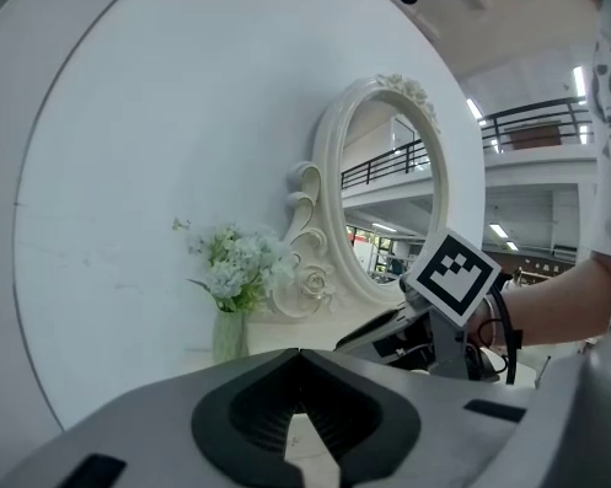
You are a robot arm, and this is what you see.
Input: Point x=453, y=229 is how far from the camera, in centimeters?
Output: Looks like 58.3 centimeters.
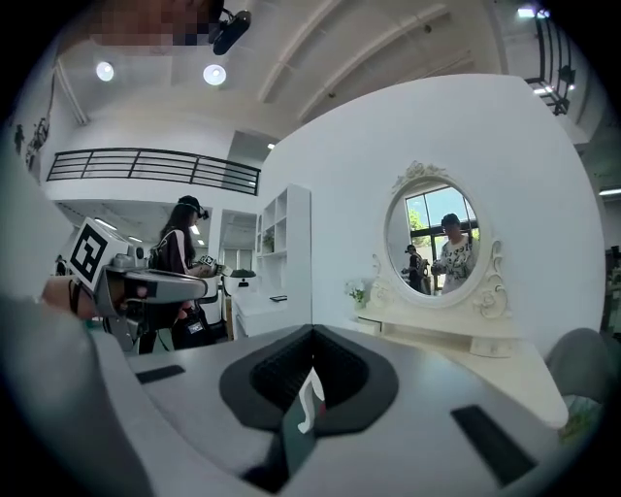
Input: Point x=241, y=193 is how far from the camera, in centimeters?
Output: Looks like 298.3 centimeters.
